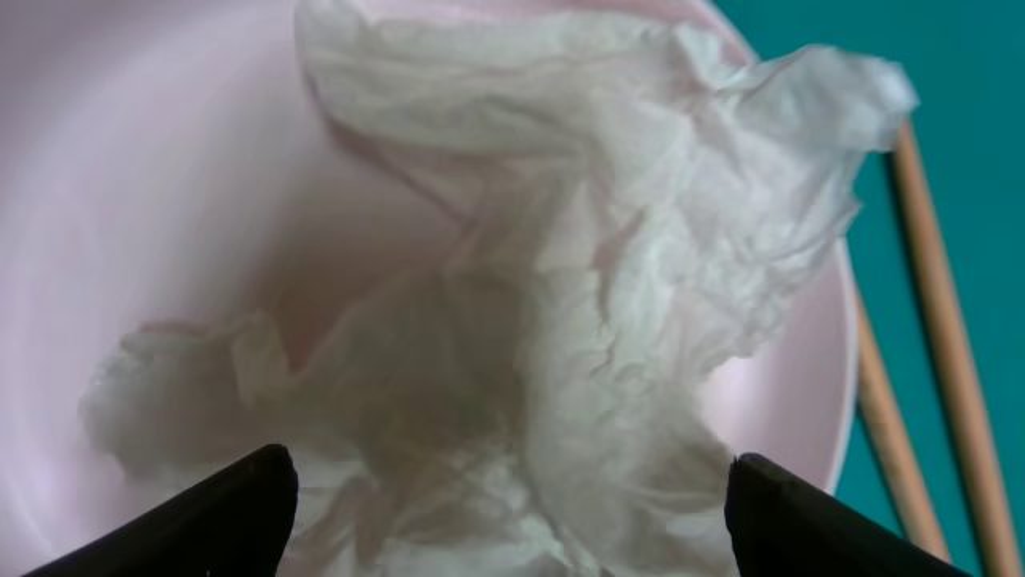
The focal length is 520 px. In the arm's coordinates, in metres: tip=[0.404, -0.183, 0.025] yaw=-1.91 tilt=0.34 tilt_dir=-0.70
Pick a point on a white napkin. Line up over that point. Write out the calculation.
White napkin: at (638, 165)
Where the gripper would land: (498, 433)
Error right in the image ≈ 0.027 m
Error up in the image ≈ 0.057 m
Image right, in the arm's axes = (cos(yaw), sin(yaw)) = (cos(-1.91), sin(-1.91)) = (-0.333, -0.943)
Image up, in the arm's axes = (-sin(yaw), cos(yaw)) = (0.943, -0.333)
Move = error right × image right + error up × image up = 0.027 × (-0.333, -0.943) + 0.057 × (0.943, -0.333) = (0.045, -0.044) m
Target = tip + move = (0.404, -0.183) + (0.045, -0.044) = (0.449, -0.227) m
Distance to move = √(0.045² + (-0.044)²) = 0.063 m
Lined up to begin with (within 0.02 m)? 0.063 ≥ 0.02, so no
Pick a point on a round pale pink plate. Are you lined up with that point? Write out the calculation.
Round pale pink plate: at (168, 149)
Where the gripper would land: (498, 433)
Error right in the image ≈ -0.063 m
Error up in the image ≈ 0.058 m
Image right, in the arm's axes = (cos(yaw), sin(yaw)) = (cos(-1.91), sin(-1.91)) = (-0.333, -0.943)
Image up, in the arm's axes = (-sin(yaw), cos(yaw)) = (0.943, -0.333)
Move = error right × image right + error up × image up = -0.063 × (-0.333, -0.943) + 0.058 × (0.943, -0.333) = (0.076, 0.040) m
Target = tip + move = (0.404, -0.183) + (0.076, 0.040) = (0.480, -0.143) m
Distance to move = √(0.076² + 0.040²) = 0.086 m
Lined up (within 0.02 m)? 0.086 ≥ 0.02, so no
